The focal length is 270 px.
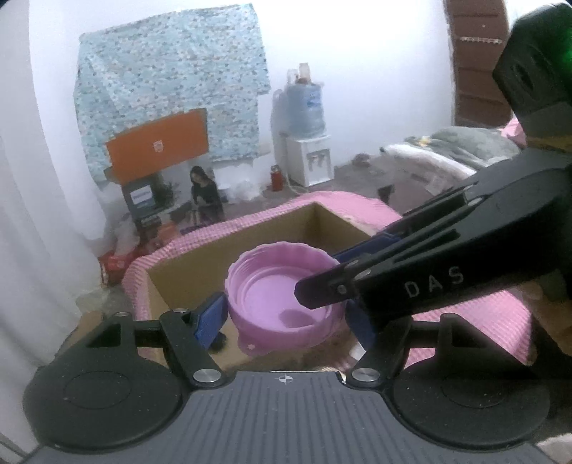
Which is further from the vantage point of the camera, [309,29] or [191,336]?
[309,29]

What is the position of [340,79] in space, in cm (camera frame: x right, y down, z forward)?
(41.0, -118.7, 178.0)

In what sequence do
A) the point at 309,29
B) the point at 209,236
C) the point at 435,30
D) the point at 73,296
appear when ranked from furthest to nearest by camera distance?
the point at 435,30 > the point at 309,29 > the point at 73,296 > the point at 209,236

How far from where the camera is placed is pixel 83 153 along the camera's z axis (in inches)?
49.13

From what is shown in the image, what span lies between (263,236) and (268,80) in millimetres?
1599

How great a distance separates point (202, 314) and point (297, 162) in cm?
180.8

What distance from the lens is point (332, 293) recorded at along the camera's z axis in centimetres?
11.8

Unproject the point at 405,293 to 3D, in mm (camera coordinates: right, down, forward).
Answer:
(41, 21, 85)

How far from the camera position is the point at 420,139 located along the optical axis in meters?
0.844

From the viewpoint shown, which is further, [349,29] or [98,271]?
[349,29]

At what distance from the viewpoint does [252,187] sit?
6.040 feet

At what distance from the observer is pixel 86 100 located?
3.784 ft

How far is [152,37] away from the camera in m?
1.168

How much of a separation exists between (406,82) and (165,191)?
7.341 ft

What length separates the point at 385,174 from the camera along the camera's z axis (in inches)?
76.46

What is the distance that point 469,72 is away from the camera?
1.987 m

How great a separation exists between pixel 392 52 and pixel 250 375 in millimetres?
2561

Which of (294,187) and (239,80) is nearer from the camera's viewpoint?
(239,80)

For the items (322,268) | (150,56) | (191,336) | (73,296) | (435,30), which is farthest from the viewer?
(435,30)

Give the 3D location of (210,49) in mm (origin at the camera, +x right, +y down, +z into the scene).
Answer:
(-494, -1180, 1359)

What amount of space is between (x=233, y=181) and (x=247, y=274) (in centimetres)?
178.7

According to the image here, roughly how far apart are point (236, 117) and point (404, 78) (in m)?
1.574

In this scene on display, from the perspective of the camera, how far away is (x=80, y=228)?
1.048 m
